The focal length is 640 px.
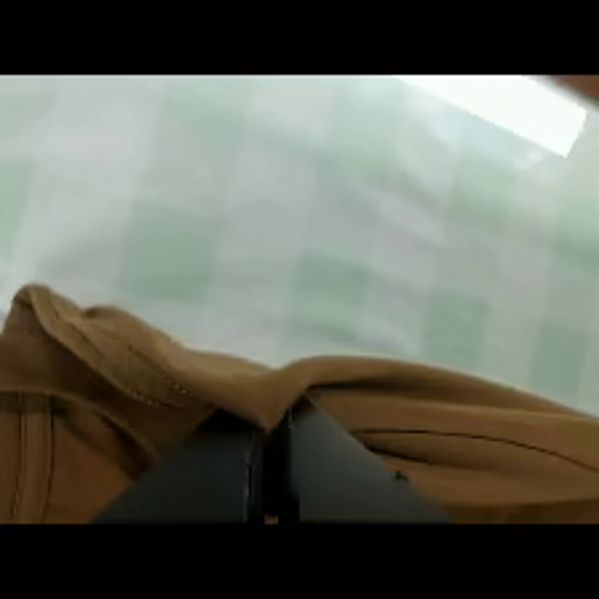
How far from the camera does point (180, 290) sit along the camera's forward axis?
266 mm

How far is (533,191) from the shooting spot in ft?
1.133

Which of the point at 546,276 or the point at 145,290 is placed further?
the point at 546,276

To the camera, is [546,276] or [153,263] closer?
[153,263]

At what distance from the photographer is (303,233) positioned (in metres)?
0.289

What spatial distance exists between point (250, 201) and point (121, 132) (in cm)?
6.0

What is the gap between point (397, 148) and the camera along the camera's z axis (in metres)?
0.309

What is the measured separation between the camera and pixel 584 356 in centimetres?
36.2

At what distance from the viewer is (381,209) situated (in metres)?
0.306

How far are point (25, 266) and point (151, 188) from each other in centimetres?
5.8

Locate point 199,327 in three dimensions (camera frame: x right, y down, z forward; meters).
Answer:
(-0.033, 0.007, 0.269)

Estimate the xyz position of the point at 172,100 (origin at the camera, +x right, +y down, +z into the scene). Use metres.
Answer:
(-0.044, -0.087, 0.266)

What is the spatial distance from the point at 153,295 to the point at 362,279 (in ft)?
0.325

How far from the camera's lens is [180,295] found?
266mm

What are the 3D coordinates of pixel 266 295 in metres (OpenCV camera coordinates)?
(-0.006, -0.006, 0.281)

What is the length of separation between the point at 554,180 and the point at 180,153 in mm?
210

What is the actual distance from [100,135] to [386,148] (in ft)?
0.437

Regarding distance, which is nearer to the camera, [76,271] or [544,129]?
[76,271]

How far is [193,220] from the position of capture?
268 millimetres

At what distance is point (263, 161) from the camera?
0.281m

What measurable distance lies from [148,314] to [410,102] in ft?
0.537
